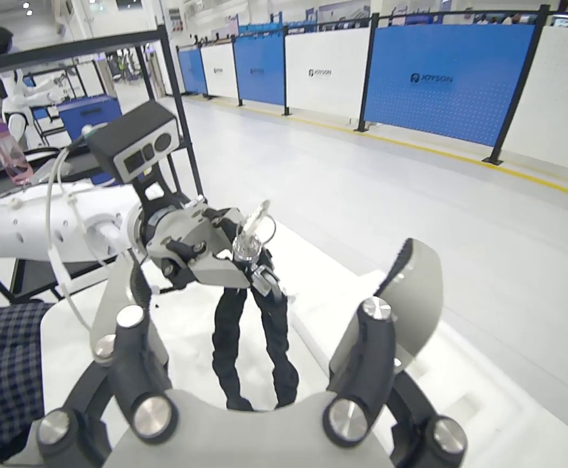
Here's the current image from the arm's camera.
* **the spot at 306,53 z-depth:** 383.4 cm
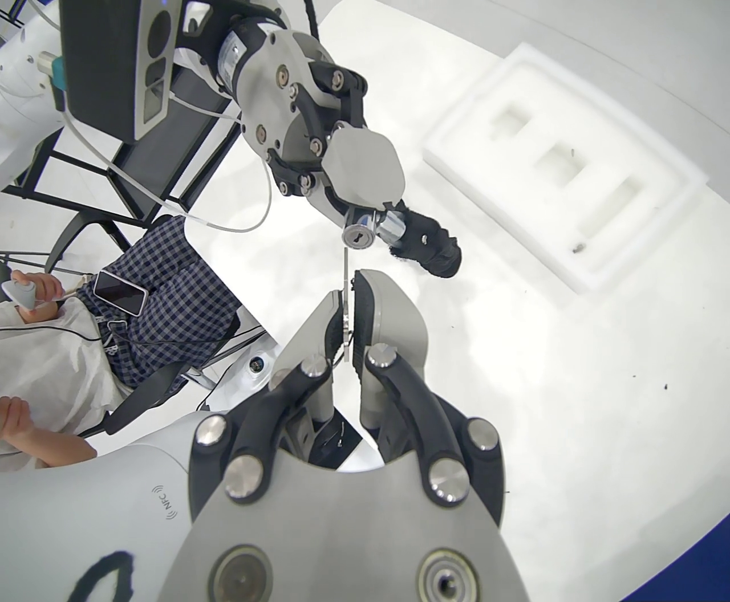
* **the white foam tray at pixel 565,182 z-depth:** 34.1 cm
